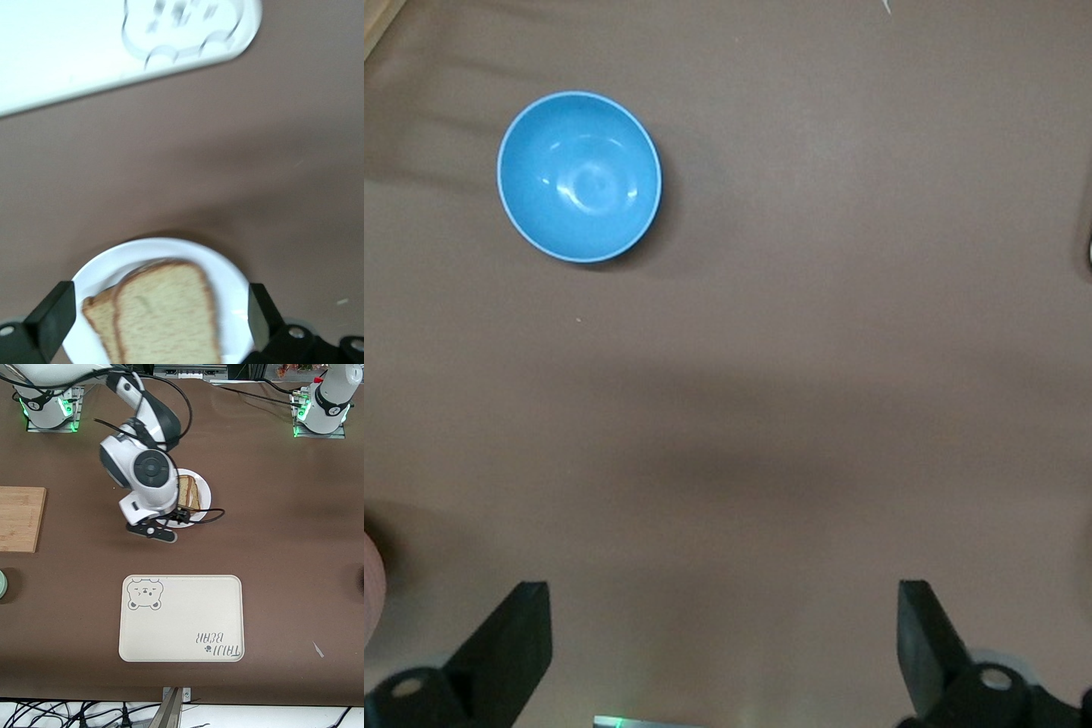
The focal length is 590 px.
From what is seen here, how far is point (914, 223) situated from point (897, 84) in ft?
0.402

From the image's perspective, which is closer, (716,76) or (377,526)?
(716,76)

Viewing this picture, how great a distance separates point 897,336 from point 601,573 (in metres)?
0.390

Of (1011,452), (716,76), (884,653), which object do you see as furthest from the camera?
(884,653)

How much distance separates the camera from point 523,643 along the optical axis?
13.6 cm

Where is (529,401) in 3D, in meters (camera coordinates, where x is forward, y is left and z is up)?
(0.590, 0.196, -0.037)

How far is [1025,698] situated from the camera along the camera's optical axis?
95mm

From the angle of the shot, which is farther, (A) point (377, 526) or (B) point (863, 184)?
(A) point (377, 526)

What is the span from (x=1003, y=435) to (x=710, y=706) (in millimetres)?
432

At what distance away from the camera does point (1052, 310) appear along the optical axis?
541 mm

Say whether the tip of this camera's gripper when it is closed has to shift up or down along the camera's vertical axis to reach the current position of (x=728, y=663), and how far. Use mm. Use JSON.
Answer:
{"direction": "down", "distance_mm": 262}

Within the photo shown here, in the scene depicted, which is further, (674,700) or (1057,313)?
(674,700)

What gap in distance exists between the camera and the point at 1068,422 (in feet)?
1.840

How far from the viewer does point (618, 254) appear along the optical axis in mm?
517

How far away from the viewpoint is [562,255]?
0.523 metres

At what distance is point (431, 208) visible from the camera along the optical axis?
56.0 cm

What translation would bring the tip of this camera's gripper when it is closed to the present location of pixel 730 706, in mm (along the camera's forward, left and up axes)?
(480, -3, -315)

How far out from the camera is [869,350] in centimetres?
55.9

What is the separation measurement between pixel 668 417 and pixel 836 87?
0.344m

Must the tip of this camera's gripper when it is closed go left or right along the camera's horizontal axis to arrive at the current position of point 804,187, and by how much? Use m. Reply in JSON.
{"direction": "right", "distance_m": 0.071}

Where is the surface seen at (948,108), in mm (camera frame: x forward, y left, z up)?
(514, -197, 229)

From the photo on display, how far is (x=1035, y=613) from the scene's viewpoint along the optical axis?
0.602 meters

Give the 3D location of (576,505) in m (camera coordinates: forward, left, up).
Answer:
(0.608, 0.154, -0.145)

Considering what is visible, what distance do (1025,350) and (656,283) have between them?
0.361 metres

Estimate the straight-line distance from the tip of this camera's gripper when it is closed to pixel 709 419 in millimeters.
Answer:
419

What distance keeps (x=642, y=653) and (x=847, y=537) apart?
0.257 m

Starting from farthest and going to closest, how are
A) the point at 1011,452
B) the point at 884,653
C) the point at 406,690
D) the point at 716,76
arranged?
the point at 884,653, the point at 1011,452, the point at 716,76, the point at 406,690
